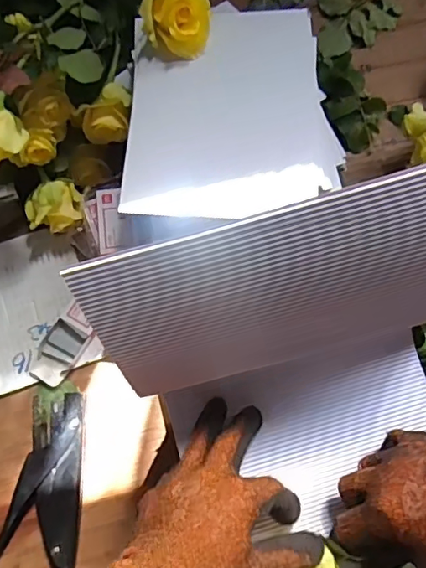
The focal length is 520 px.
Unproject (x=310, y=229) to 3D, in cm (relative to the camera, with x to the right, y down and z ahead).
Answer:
(5.8, -3.2, 30.6)

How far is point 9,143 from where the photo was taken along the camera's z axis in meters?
0.425

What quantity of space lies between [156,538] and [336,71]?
51.6 centimetres

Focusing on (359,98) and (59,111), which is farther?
(359,98)

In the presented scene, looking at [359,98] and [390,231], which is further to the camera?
[359,98]

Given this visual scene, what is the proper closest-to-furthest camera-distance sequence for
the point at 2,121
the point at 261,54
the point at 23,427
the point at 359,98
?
the point at 2,121, the point at 261,54, the point at 23,427, the point at 359,98

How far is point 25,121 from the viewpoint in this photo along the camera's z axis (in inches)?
19.66

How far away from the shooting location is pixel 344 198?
0.962 ft

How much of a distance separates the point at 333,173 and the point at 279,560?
0.304 metres

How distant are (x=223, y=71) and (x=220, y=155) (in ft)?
0.256

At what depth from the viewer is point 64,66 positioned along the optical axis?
1.500 ft

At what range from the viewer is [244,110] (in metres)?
0.460

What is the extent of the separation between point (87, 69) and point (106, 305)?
0.280 metres

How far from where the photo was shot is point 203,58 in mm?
463

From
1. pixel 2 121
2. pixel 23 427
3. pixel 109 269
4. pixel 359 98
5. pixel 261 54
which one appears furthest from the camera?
pixel 359 98

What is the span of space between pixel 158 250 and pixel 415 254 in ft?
0.487

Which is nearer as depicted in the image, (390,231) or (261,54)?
(390,231)

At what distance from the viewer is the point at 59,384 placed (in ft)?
1.718

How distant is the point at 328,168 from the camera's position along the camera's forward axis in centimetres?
45.1

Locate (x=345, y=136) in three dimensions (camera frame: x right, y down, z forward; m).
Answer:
(0.148, -0.165, 0.578)

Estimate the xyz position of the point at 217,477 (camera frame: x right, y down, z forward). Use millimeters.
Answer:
(3, 124, 335)

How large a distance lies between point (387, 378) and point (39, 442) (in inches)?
12.72

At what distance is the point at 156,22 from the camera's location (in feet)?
1.457
